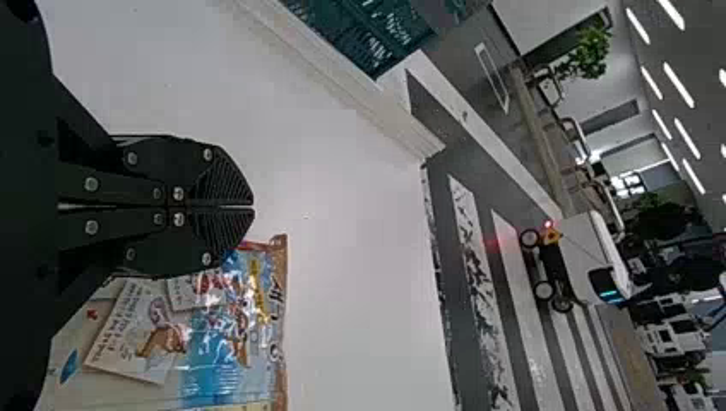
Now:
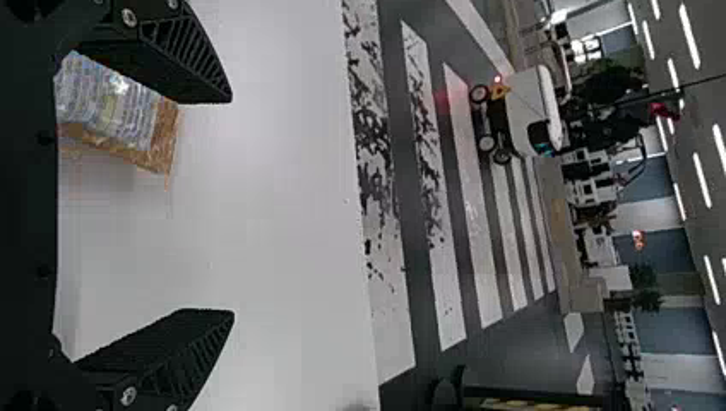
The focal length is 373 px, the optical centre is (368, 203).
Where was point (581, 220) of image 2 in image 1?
[664, 373]
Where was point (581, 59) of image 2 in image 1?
[623, 193]
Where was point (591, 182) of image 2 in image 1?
[667, 327]
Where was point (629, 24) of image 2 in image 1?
[667, 161]
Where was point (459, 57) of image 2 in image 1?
[504, 201]
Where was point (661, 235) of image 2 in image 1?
out of view
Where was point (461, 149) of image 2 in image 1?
[518, 299]
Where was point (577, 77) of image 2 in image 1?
[624, 211]
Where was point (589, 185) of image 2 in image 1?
[666, 331]
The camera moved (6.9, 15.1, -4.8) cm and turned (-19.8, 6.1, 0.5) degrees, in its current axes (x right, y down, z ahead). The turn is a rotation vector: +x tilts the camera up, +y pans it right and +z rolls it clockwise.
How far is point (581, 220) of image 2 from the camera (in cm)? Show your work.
Match in image 1: (664, 373)
Lens distortion: small
With the camera's turn undone = (664, 373) rotated by (19.8, -6.1, -0.5) degrees = (584, 225)
Disparity in y = 225 - 220 = 5 px, too small to triangulate
Estimated depth ≈ 829.7 cm
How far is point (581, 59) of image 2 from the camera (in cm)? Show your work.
Match in image 1: (623, 193)
Lens distortion: small
With the camera's turn undone = (623, 193) rotated by (19.8, -6.1, -0.5) degrees = (583, 60)
Disparity in x = 583 - 581 = 2 px, too small to triangulate
Estimated depth ≈ 1200.6 cm
